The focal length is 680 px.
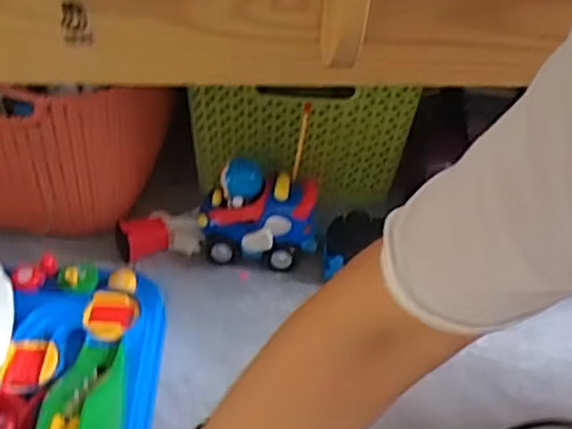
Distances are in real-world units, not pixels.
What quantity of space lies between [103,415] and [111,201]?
297mm

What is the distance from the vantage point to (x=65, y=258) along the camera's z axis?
2.515ft

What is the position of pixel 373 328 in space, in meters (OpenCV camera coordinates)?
(0.042, 0.056, 0.335)

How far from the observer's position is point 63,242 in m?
0.770

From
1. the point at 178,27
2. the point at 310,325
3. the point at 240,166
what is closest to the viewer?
the point at 310,325

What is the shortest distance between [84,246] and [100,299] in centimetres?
16.6

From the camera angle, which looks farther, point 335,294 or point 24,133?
point 24,133

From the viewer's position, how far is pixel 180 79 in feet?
1.958

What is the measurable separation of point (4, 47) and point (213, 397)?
36.9 centimetres

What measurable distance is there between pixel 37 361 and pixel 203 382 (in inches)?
6.41

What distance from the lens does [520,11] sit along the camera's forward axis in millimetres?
595

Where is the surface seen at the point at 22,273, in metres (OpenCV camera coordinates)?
(-0.261, 0.058, 0.661)

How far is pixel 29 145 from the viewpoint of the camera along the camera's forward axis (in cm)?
66.7

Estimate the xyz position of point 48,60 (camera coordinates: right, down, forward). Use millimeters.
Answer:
(-201, -130, 566)

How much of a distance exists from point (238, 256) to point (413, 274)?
467 millimetres

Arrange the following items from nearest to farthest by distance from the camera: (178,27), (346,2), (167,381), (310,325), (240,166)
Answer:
(310,325), (346,2), (178,27), (167,381), (240,166)

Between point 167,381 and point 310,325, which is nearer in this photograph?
point 310,325

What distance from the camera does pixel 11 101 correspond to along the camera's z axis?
2.059 ft

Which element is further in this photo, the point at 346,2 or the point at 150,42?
the point at 150,42

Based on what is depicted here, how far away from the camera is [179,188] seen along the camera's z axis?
0.887m

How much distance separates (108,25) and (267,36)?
0.132 meters

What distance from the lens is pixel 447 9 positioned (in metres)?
0.579

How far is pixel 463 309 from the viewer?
294mm
